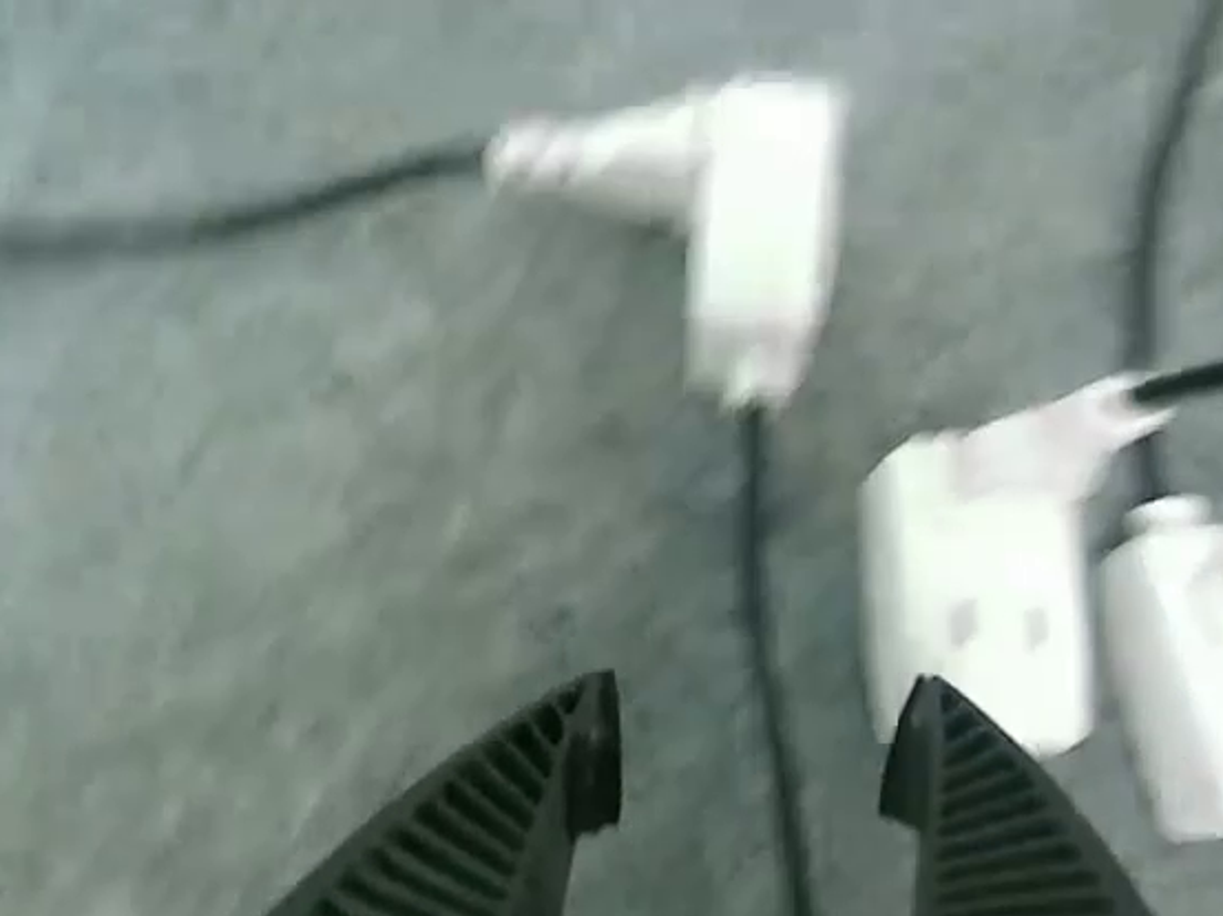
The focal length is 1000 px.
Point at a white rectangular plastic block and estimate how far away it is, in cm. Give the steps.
Pixel: (974, 576)
Opposite edges: (862, 600), (1081, 591)
Size in the image = √((1081 - 862)² + (600 - 591)²) = 219 px
Real size ≈ 3.3 cm
Depth = focal length · real size / size in the image = 1000 · 3.3 / 219 = 15.1 cm
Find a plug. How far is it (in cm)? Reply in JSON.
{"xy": [733, 164], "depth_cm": 15.4}
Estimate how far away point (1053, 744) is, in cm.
15.0
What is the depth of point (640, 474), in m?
0.169
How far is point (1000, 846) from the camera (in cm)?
9.6
